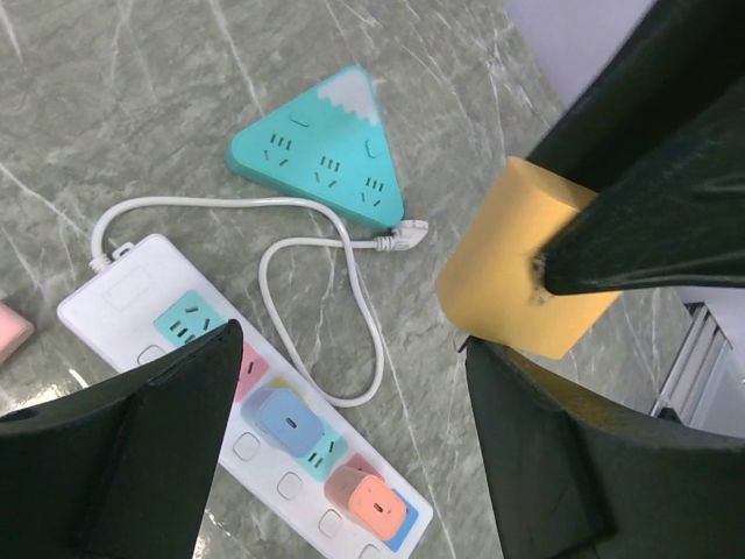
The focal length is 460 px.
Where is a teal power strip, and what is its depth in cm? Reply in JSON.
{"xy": [319, 148], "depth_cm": 36.0}
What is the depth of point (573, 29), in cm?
54.9
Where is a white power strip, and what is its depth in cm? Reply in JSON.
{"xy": [151, 303], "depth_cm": 28.9}
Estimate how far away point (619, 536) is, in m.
0.062
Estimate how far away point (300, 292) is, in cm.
37.1
